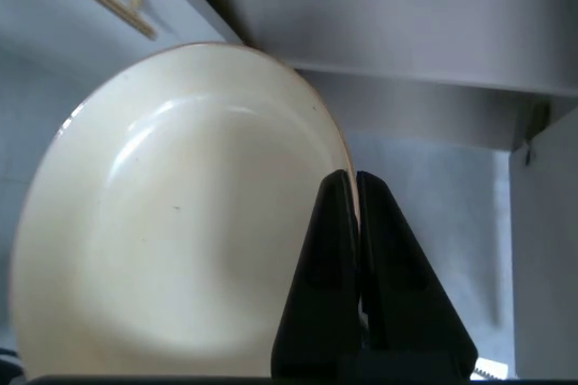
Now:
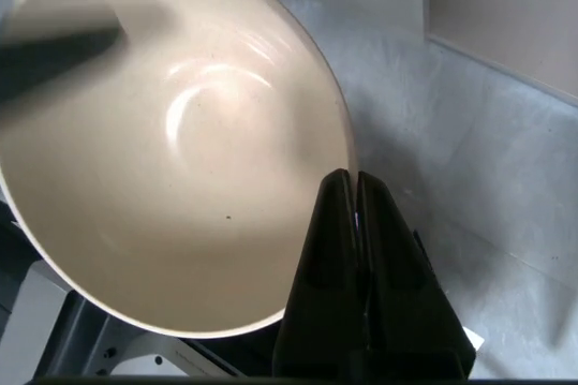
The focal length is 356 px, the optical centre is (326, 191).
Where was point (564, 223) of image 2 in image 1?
[466, 227]
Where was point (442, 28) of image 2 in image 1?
hidden
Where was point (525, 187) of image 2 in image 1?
[429, 209]
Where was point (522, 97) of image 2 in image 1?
[403, 146]
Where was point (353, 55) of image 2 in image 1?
hidden
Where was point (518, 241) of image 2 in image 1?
[439, 251]
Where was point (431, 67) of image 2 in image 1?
hidden
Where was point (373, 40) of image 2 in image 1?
hidden
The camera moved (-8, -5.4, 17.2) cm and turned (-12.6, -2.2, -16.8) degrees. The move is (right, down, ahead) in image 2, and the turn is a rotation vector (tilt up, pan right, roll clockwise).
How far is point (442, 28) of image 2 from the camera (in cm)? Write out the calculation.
Match in image 1: hidden, so can't triangulate
Estimated depth ≈ 51.4 cm
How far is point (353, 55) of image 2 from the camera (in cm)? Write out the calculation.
Match in image 1: hidden, so can't triangulate
Estimated depth ≈ 68.8 cm
